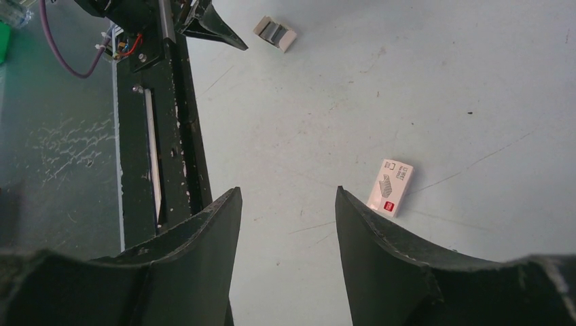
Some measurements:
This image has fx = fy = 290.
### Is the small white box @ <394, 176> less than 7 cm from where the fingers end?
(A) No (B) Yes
(A)

